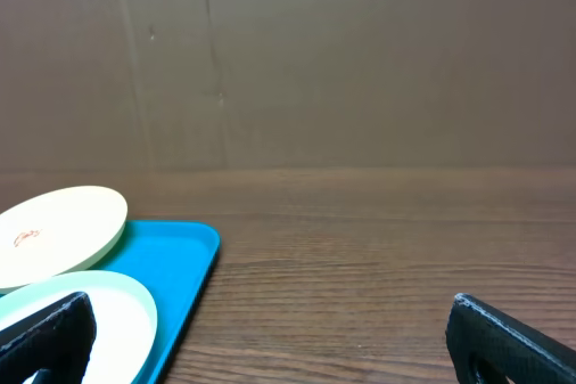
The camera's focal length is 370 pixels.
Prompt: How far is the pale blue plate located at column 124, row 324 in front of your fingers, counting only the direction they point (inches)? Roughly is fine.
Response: 7in

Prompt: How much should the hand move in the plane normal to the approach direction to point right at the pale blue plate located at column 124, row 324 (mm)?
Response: 131mm left; 187mm down

